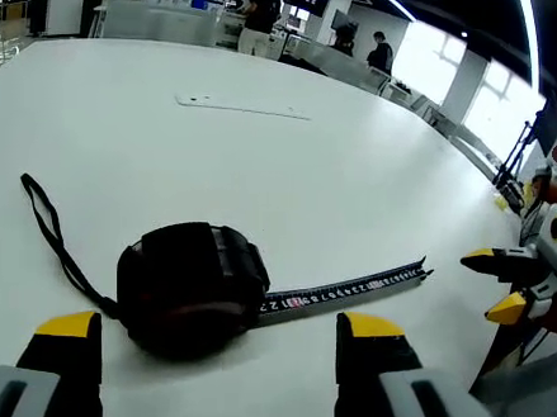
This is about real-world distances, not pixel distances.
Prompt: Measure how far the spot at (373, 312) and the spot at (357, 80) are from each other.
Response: Around 1.959 m.

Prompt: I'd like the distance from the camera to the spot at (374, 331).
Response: Around 0.083 m.

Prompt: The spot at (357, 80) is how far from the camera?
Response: Around 1.808 m.

